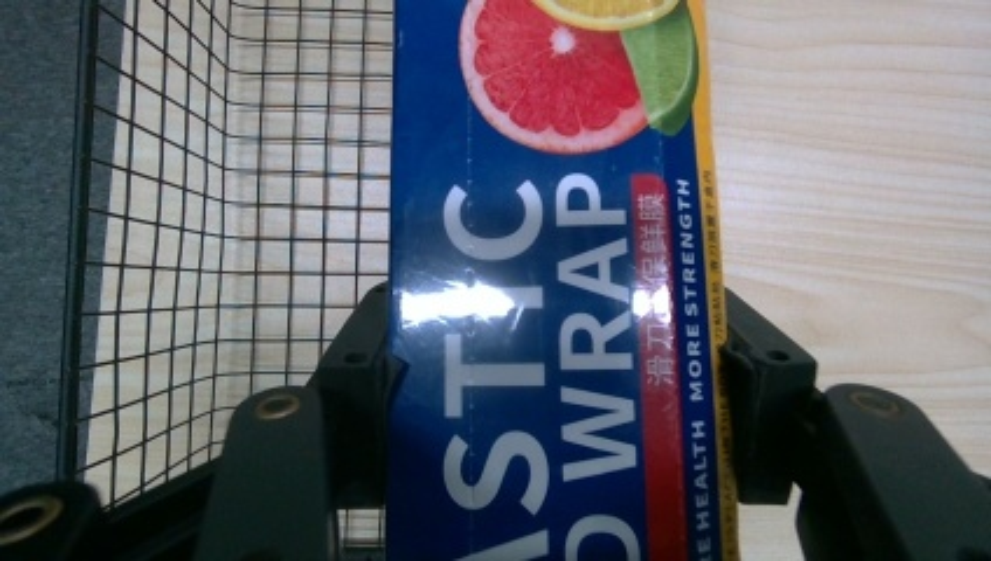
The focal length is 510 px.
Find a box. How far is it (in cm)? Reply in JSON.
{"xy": [559, 431], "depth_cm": 7.4}
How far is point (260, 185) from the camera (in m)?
0.196
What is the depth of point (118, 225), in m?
0.194
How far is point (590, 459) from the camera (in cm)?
7.3
